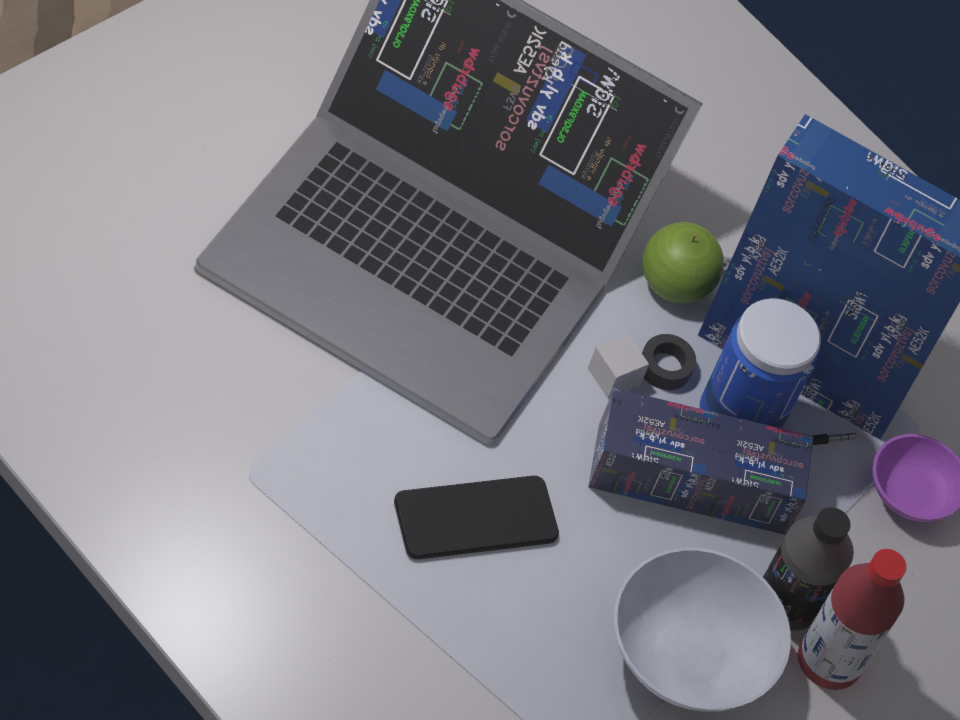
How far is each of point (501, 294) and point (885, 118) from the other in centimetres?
138.7

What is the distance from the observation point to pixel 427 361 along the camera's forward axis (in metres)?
2.61

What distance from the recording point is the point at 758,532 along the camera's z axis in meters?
2.58

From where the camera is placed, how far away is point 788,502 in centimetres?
254.3

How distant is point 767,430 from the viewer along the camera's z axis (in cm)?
256.9

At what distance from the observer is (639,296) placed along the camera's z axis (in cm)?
270.7

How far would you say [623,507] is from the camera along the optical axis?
8.443 ft

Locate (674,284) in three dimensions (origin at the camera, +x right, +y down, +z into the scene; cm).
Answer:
(18.4, -7.1, 266.3)

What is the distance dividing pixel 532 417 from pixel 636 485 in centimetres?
12.1

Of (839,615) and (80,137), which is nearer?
(839,615)

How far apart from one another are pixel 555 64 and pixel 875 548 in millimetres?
541

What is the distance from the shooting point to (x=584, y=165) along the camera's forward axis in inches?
104.92

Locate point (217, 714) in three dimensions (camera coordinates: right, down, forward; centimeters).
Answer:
(-22.3, 30.1, 238.8)

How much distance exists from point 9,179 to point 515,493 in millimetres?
565

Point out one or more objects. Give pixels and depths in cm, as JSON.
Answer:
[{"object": "laptop", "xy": [456, 201], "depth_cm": 271.4}, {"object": "bottle", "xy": [853, 621], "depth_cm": 241.2}]

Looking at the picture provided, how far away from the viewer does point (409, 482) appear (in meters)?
2.55

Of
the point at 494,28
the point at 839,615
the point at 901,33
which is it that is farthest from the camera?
the point at 901,33
